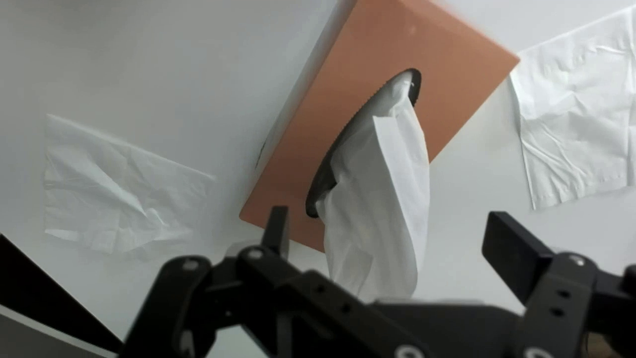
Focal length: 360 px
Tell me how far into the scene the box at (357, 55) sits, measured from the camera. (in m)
0.245 metres

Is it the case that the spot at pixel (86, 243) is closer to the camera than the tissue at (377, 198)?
no

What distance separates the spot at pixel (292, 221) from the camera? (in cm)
34.5 centimetres

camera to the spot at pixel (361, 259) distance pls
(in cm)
26.0 centimetres

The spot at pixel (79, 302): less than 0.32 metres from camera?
no

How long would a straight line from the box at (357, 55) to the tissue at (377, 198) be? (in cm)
9.8 centimetres

